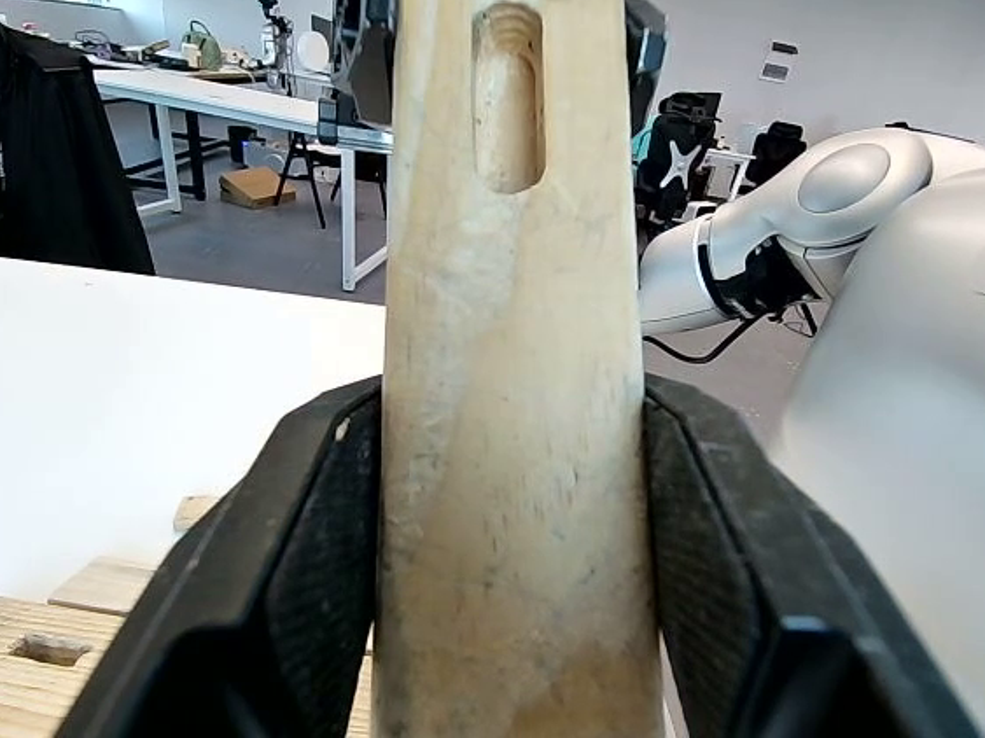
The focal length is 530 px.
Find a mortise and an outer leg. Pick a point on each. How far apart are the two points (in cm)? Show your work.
Mortise: at (508, 90), depth ≈ 9.1 cm
Outer leg: at (516, 625), depth ≈ 7.2 cm
Gap across the image ≈ 8.2 cm
Depth gap = 9.1 − 7.2 = 1.9 cm
Distance = √(gap across the image² + depth gap²) = √(8.2² + 1.9²) = 8.4 cm
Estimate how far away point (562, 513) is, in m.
0.07
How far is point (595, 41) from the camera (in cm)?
9.1
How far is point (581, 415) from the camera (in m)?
0.08
